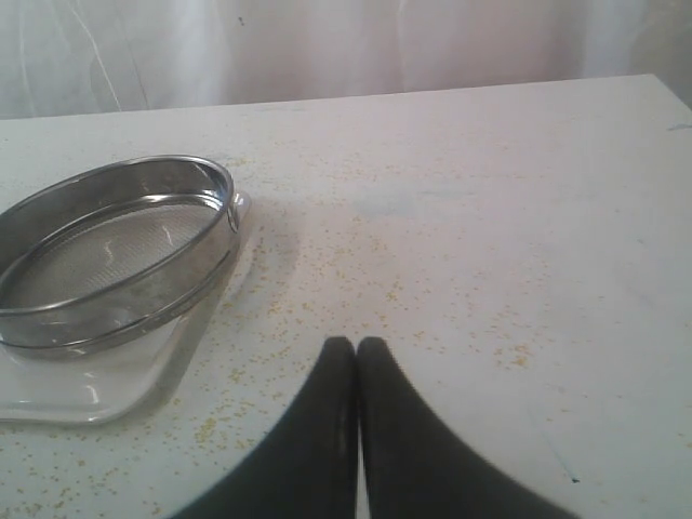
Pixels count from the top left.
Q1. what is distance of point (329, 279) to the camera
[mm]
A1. 401 millimetres

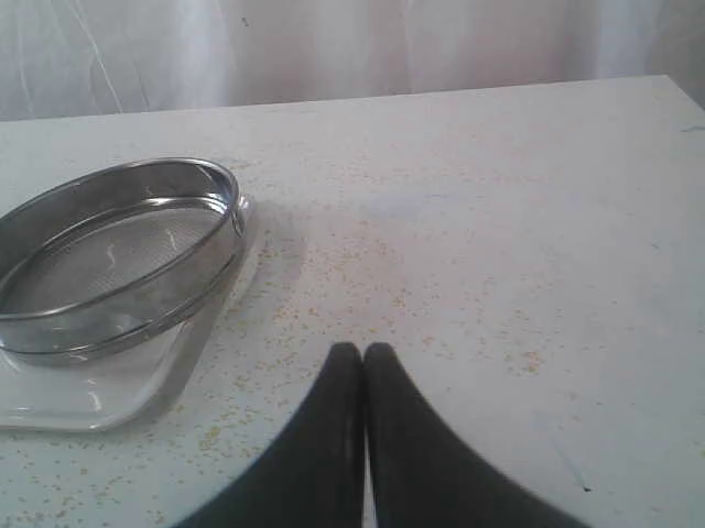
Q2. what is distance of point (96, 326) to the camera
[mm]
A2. 339 millimetres

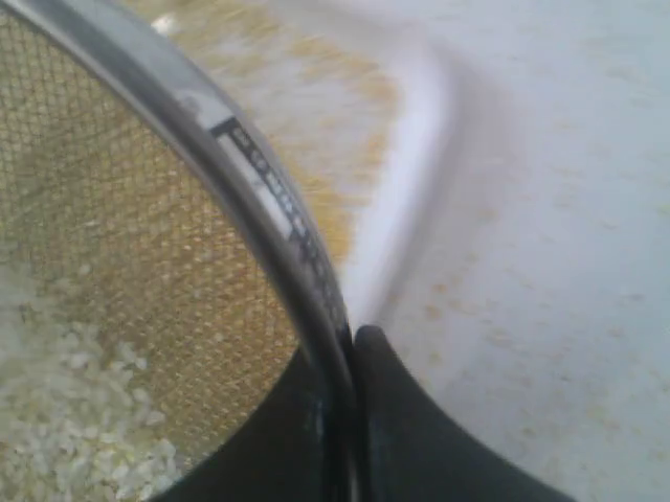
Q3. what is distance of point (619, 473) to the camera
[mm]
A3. 189 millimetres

